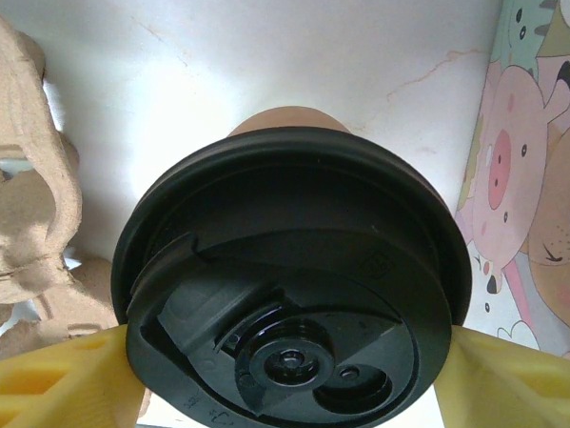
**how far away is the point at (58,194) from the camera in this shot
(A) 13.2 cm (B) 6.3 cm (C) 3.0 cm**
A

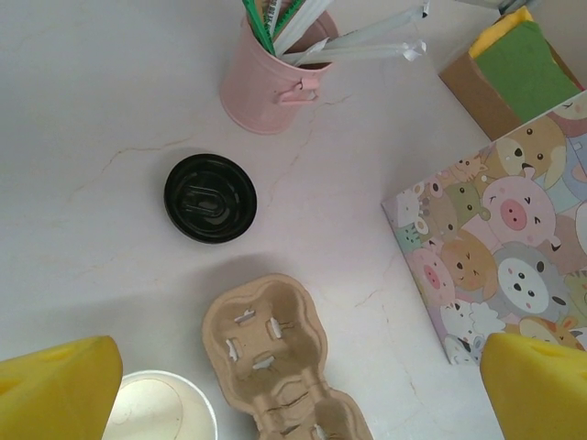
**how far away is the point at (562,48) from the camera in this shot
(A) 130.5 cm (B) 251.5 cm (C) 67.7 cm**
C

